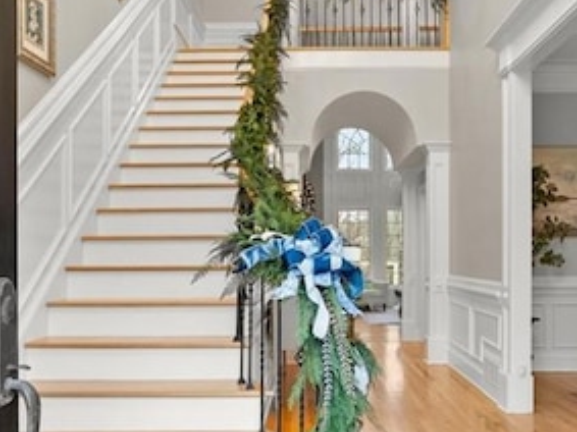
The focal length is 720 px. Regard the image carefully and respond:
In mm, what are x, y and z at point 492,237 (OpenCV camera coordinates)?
(1622, 170, 5665)

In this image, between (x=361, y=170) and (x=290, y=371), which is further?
(x=361, y=170)

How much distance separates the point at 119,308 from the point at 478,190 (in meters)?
3.48

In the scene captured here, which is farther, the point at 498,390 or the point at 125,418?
the point at 498,390

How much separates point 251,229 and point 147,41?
14.1ft

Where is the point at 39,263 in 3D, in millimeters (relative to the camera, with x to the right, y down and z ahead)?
(-1334, 258, 3902)

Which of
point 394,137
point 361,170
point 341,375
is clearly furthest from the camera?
point 361,170

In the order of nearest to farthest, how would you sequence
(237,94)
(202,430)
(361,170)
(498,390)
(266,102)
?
(202,430) < (266,102) < (498,390) < (237,94) < (361,170)

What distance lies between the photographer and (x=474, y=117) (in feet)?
20.8

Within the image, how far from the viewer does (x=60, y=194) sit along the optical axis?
425 centimetres

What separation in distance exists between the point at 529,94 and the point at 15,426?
472 cm

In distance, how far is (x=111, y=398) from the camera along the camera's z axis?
3227mm

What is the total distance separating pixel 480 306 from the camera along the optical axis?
600 centimetres

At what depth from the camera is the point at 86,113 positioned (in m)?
4.81

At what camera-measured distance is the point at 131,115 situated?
584 cm

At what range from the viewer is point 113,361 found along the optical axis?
3539 mm

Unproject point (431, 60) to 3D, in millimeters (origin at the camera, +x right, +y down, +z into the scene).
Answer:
(1484, -1615, 7408)

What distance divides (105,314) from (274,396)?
44.6 inches

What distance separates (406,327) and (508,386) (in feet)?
15.5

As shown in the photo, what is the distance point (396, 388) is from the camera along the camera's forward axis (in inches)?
243

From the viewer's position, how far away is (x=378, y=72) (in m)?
7.44

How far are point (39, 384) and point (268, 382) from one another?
1.10m

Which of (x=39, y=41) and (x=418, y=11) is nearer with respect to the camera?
(x=39, y=41)
